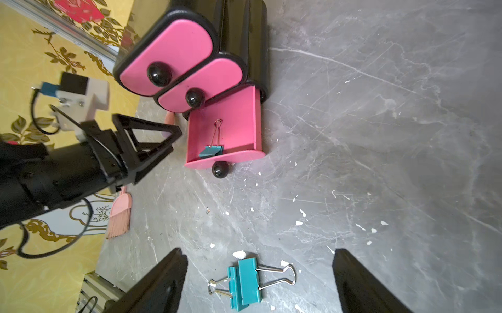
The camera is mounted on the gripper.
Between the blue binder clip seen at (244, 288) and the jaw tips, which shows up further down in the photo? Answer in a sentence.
In the photo, the blue binder clip seen at (244, 288) appears further down.

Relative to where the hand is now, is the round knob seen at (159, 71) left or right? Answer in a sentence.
Relative to my fingers, the round knob seen at (159, 71) is on my left.

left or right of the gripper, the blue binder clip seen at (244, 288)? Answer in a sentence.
Relative to the end effector, the blue binder clip seen at (244, 288) falls on the left.

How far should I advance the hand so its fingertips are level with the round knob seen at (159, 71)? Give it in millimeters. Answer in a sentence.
Along the tool axis, the round knob seen at (159, 71) sits beyond the tool tip by 195 mm.

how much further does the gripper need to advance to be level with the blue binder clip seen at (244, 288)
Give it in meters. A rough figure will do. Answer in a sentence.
To be level with the blue binder clip seen at (244, 288), the gripper must still advance 0.08 m.

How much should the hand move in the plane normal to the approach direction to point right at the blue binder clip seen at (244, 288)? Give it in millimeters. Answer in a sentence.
The sideways and vertical offset from the gripper's axis to the blue binder clip seen at (244, 288) is 17 mm left and 174 mm down.

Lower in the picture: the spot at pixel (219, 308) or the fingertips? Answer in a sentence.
The spot at pixel (219, 308) is lower in the picture.

